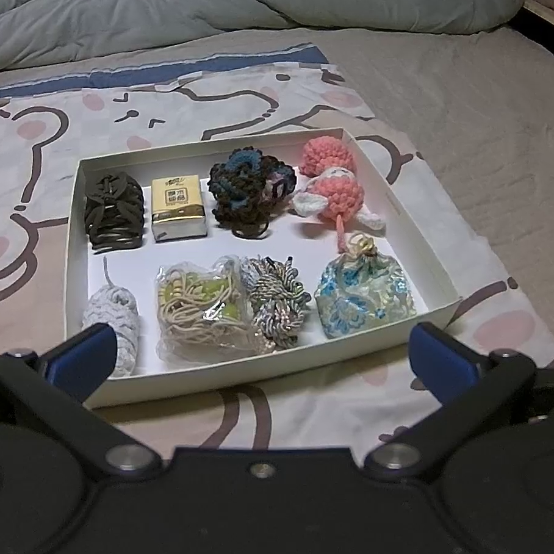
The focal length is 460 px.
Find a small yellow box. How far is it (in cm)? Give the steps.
Pixel: (178, 209)
Edge pixels: (151, 211), (203, 205)
Size in the image = √((203 - 151)² + (211 - 205)²) = 52 px
True size ≈ 5.4 cm
Distance = focal length × true size / size in the image = 460 × 5.4 / 52 = 47.8 cm
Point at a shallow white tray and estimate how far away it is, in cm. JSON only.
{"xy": [400, 232], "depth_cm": 45.0}
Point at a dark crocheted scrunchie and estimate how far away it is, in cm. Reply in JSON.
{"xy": [251, 183], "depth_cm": 45.3}
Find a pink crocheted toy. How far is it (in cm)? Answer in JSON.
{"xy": [333, 182], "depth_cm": 46.2}
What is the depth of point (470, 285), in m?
0.41
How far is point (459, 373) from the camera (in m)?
0.09
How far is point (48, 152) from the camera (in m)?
0.55
